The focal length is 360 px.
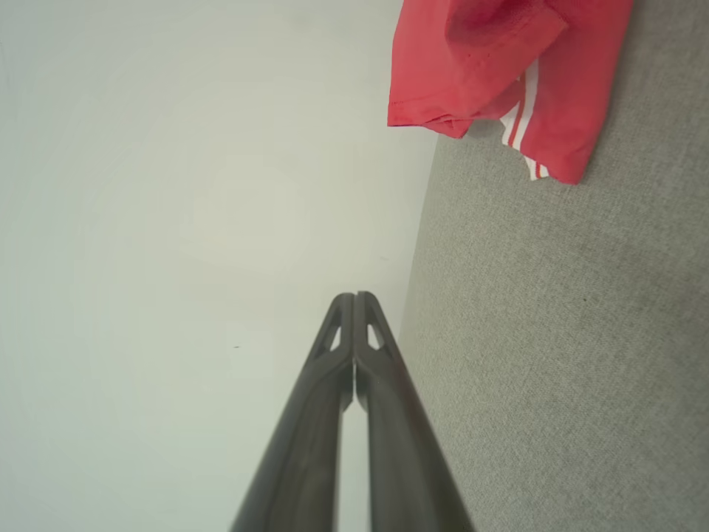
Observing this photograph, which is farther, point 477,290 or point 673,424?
point 477,290

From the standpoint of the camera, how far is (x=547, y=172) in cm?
18.5

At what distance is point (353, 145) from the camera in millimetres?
536

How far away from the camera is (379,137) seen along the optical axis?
0.534 metres

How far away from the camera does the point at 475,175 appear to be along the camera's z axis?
0.914 ft

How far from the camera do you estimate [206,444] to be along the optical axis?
2.339 ft

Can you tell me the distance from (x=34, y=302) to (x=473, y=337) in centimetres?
66.7

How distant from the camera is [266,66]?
49.6cm

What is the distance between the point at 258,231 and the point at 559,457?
1.644 ft

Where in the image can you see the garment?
(509,74)

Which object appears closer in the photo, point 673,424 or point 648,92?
point 673,424

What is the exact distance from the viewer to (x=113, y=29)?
1.553 feet

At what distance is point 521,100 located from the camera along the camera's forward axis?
0.619 feet

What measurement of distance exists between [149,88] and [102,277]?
0.295 meters

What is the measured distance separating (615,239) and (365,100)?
43.8 centimetres

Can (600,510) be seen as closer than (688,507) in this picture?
No

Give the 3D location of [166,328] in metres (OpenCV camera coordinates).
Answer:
(-0.318, 0.106, 0.619)

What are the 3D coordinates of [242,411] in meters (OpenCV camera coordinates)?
(-0.216, 0.280, 0.689)
